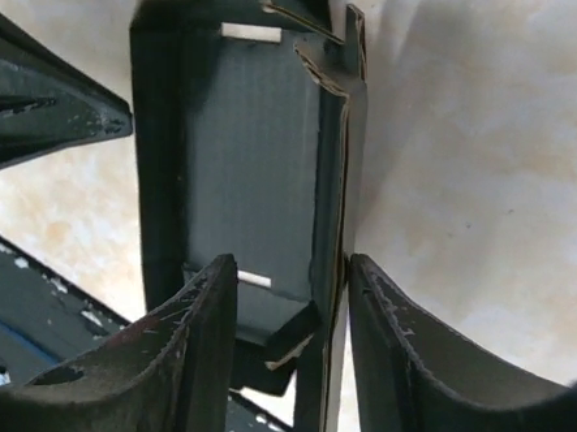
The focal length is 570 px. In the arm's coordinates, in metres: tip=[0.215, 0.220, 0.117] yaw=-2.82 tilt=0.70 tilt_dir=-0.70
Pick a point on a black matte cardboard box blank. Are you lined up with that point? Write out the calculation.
Black matte cardboard box blank: pixel (248, 77)
Where the gripper would land if lowered straight down: (397, 170)
Error right in the picture ~ -0.067 m
Error up in the picture ~ 0.037 m
Picture right, in the arm's axes = (cos(yaw), sin(yaw)) = (cos(-2.82), sin(-2.82)) = (-0.949, -0.316)
Picture up, in the arm's axes = (-sin(yaw), cos(yaw)) = (0.316, -0.949)
Move = error right * picture right + error up * picture up = -0.067 * (-0.949, -0.316) + 0.037 * (0.316, -0.949) = (0.075, -0.014) m
New position = tip + move = (0.215, 0.220) + (0.075, -0.014) = (0.290, 0.206) m
Length of the move = sqrt(0.075**2 + (-0.014)**2) = 0.076 m
Lined up (within 0.02 m)? 0.076 >= 0.02, so no
